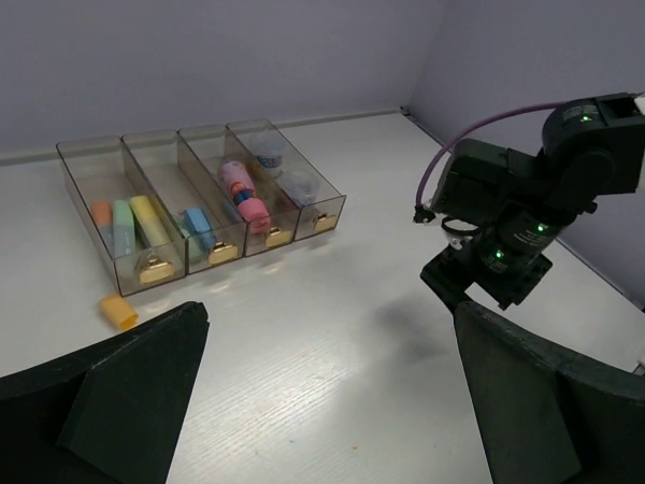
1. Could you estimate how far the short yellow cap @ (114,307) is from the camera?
44.0 centimetres
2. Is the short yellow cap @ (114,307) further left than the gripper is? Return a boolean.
True
